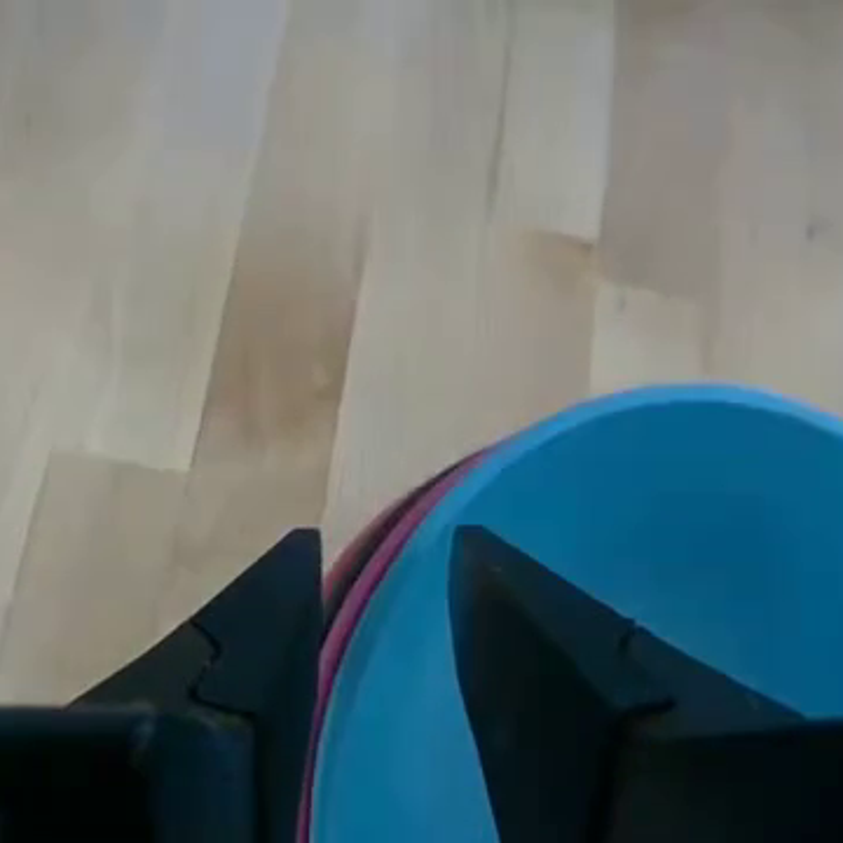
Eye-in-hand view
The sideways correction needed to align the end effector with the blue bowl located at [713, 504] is 8 centimetres to the right.
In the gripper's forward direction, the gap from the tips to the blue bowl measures 5 centimetres.
